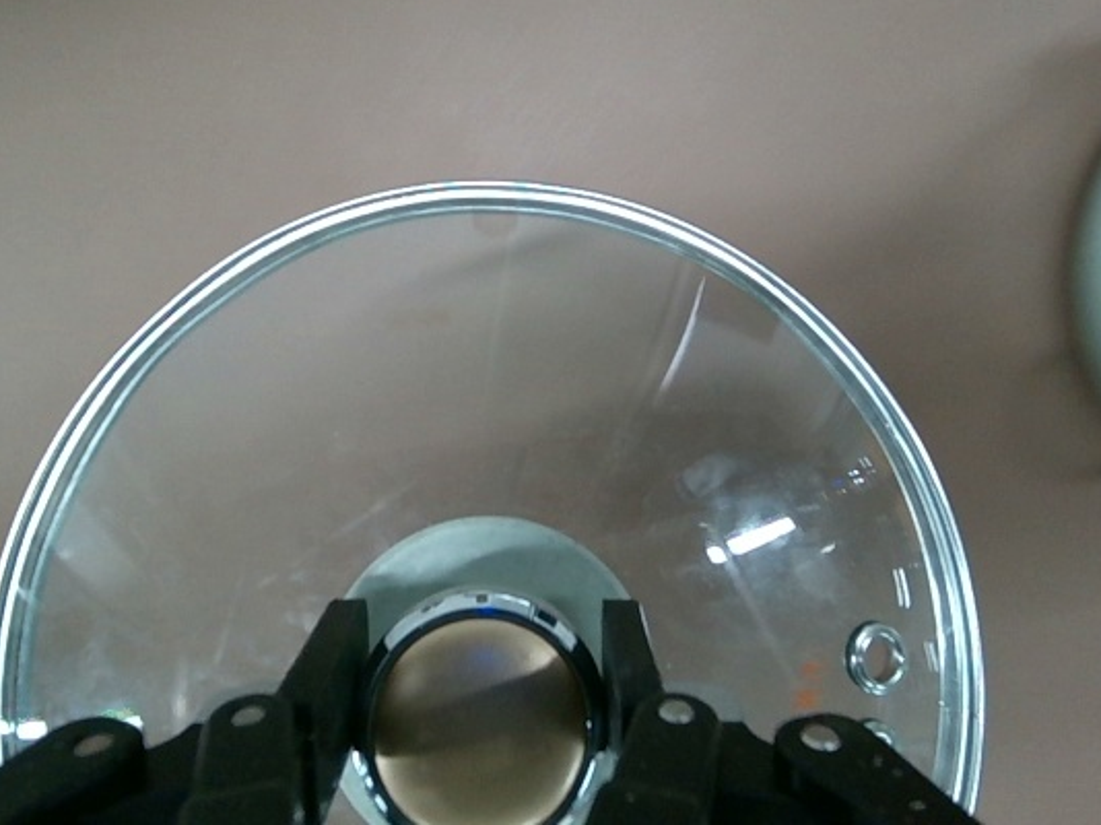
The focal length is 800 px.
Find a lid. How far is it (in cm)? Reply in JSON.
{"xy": [427, 355], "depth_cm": 35.6}
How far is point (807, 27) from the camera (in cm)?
36.2
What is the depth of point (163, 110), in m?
0.393
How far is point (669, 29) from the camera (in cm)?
36.7
